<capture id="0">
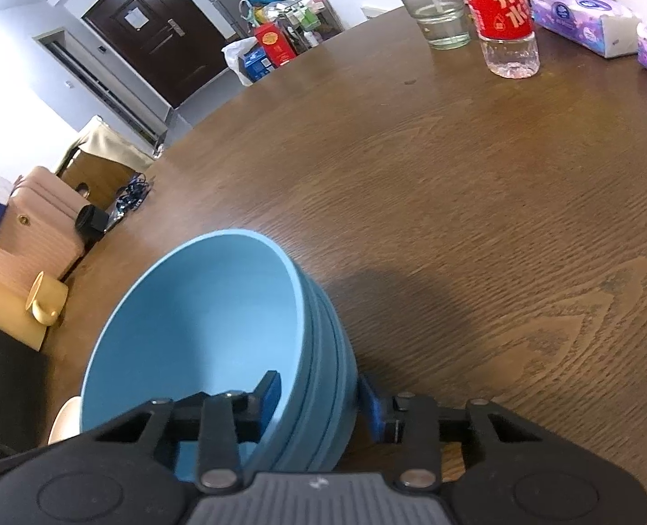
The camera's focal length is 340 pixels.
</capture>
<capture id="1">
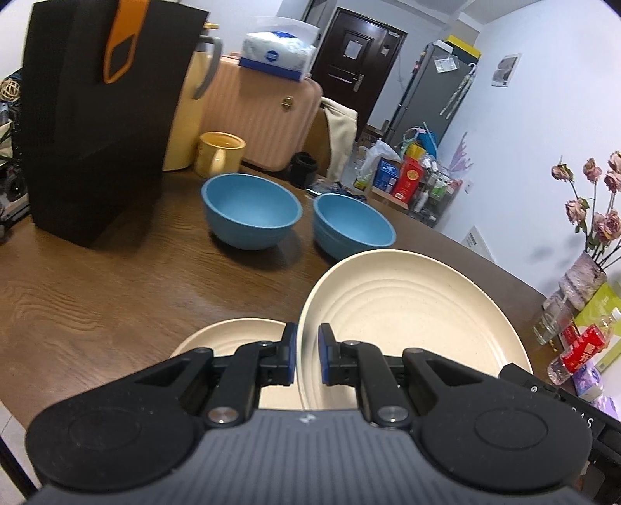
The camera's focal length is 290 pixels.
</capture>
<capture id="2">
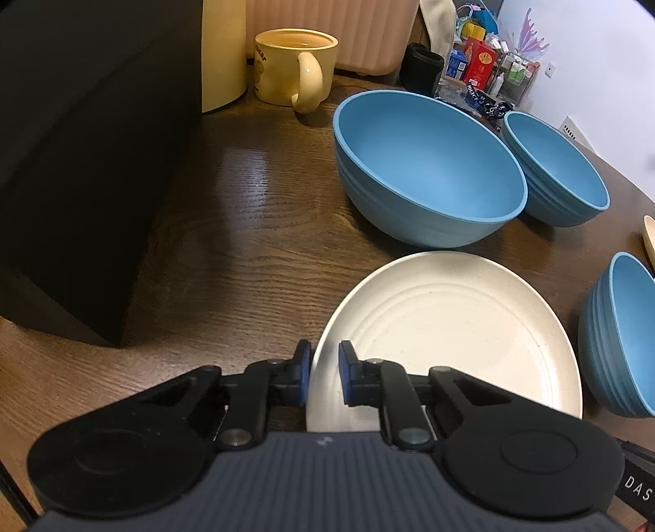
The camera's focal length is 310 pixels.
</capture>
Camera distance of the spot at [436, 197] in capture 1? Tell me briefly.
Approximately 2007 millimetres.
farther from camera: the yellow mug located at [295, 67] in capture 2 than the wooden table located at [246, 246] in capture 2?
Yep
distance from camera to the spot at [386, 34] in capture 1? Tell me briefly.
Somewhere near 3577 millimetres.
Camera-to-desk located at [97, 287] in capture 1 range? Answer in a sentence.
It's about 286 millimetres away.
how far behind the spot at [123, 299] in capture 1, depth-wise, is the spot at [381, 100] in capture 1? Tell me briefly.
By about 3991 millimetres.
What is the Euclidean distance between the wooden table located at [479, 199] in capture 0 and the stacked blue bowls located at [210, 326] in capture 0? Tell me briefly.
Straight line: 208 millimetres.
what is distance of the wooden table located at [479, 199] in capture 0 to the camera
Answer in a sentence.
It's roughly 233 millimetres from the lens.
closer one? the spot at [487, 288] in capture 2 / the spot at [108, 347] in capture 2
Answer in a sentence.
The spot at [108, 347] in capture 2 is closer to the camera.
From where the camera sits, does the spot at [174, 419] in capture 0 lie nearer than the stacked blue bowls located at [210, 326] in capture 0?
Yep
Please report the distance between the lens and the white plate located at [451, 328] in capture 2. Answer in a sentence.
The white plate located at [451, 328] in capture 2 sits about 191 millimetres away.
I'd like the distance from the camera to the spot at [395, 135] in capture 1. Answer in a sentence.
It's roughly 2919 millimetres from the lens.
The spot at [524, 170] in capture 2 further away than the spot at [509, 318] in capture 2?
Yep
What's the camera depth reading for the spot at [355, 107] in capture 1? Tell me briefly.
Around 4440 millimetres.
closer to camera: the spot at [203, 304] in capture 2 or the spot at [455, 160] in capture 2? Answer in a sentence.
The spot at [203, 304] in capture 2 is nearer the lens.
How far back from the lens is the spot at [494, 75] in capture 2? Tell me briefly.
Somewhere near 1445 millimetres.
